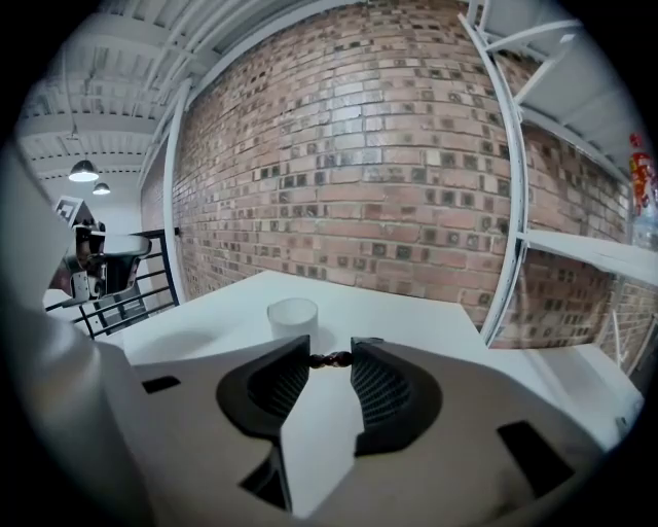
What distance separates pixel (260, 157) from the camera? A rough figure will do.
0.62 m.

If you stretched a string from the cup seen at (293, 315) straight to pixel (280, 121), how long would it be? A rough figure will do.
0.79 m.

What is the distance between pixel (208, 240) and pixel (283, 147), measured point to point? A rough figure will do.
0.85 m.

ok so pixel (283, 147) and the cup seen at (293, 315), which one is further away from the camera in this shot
Pixel (283, 147).

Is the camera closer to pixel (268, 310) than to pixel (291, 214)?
Yes.

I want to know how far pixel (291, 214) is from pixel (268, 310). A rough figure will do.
0.46 m.

